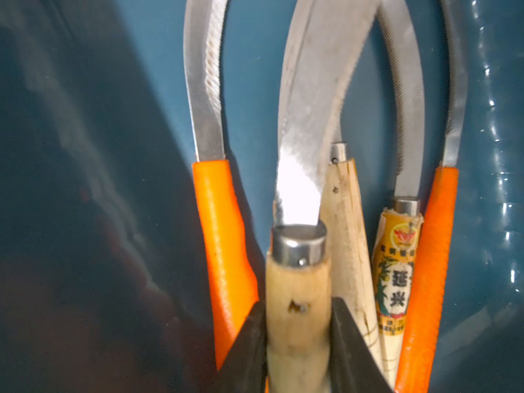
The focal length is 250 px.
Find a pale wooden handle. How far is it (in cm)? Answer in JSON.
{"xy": [297, 288], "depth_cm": 7.0}
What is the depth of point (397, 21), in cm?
12.5
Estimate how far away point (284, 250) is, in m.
0.069
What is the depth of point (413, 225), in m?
0.132
